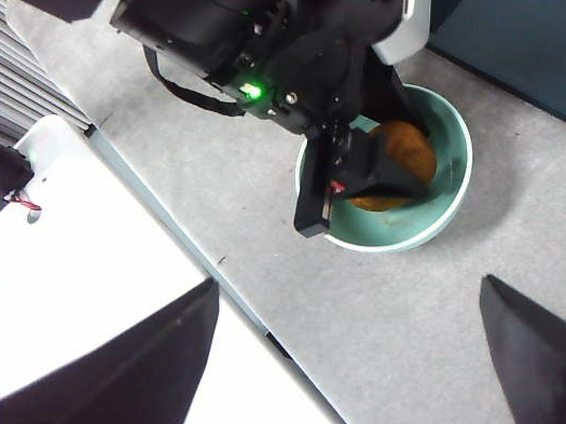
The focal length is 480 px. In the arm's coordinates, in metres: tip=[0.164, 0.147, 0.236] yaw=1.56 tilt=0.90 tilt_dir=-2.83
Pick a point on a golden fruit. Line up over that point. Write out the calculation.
Golden fruit: at (408, 159)
Spot straight below the gripper: (474, 371)
Offset right in the picture ≈ -0.019 m
Offset up in the picture ≈ 0.119 m
Picture right, in the arm's axes = (cos(yaw), sin(yaw)) = (cos(1.56), sin(1.56)) = (0.011, 1.000)
Picture up, in the arm's axes = (-sin(yaw), cos(yaw)) = (-1.000, 0.011)
Move = offset right * picture right + offset up * picture up = -0.019 * (0.011, 1.000) + 0.119 * (-1.000, 0.011) = (-0.119, -0.018) m
Goal = tip + move = (0.164, 0.147) + (-0.119, -0.018) = (0.045, 0.129) m
Distance to move = sqrt((-0.119)^2 + (-0.018)^2) = 0.120 m
Lined up already (within 0.02 m)? 0.120 >= 0.02, so no
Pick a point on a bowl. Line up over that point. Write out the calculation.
Bowl: at (458, 149)
Spot straight below the gripper: (474, 371)
Offset right in the picture ≈ 0.011 m (as if seen from straight overhead; perspective puts the point's pixel left of the landing spot)
Offset up in the picture ≈ 0.129 m
Picture right, in the arm's axes = (cos(yaw), sin(yaw)) = (cos(1.56), sin(1.56)) = (0.011, 1.000)
Picture up, in the arm's axes = (-sin(yaw), cos(yaw)) = (-1.000, 0.011)
Move = offset right * picture right + offset up * picture up = 0.011 * (0.011, 1.000) + 0.129 * (-1.000, 0.011) = (-0.129, 0.012) m
Goal = tip + move = (0.164, 0.147) + (-0.129, 0.012) = (0.035, 0.159) m
Distance to move = sqrt((-0.129)^2 + 0.012^2) = 0.130 m
Lined up already (within 0.02 m)? 0.130 >= 0.02, so no
